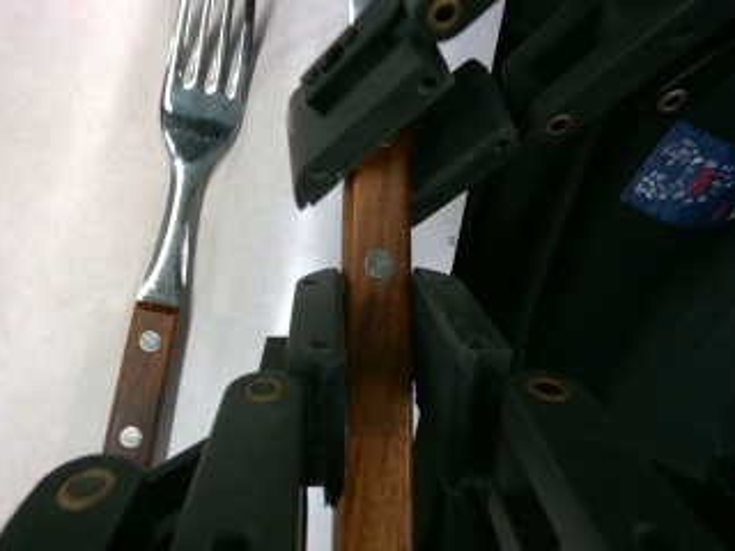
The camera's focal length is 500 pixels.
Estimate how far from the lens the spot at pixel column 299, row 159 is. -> 3.8 in.
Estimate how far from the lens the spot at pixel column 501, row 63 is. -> 7.0 in.
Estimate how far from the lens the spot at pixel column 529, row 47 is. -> 4.1 in.
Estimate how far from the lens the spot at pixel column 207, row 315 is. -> 5.8 in.
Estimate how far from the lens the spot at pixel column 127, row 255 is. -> 5.6 in.
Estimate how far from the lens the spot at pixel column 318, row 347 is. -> 2.7 in.
